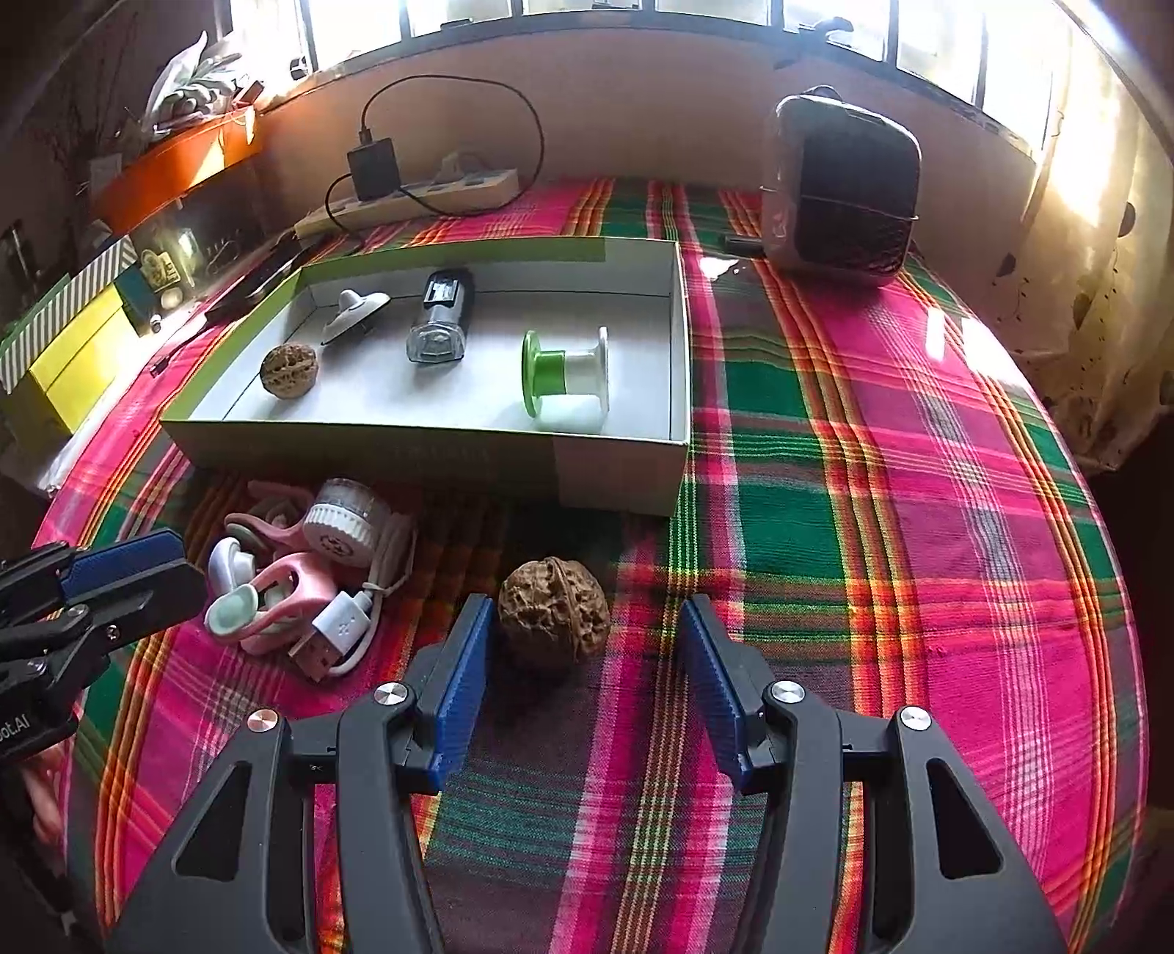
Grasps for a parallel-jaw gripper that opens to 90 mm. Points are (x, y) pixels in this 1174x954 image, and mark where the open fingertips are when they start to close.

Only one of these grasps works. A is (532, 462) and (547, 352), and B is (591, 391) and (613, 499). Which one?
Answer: A

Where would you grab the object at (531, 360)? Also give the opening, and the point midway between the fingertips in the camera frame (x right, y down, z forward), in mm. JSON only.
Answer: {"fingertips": [[481, 424], [646, 379]], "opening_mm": 68, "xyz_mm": [-7, -35, 171]}

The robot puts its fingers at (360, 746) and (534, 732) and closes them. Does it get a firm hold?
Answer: No

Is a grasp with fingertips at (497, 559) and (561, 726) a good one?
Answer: Yes

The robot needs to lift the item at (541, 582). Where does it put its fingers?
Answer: [[472, 644], [643, 605]]

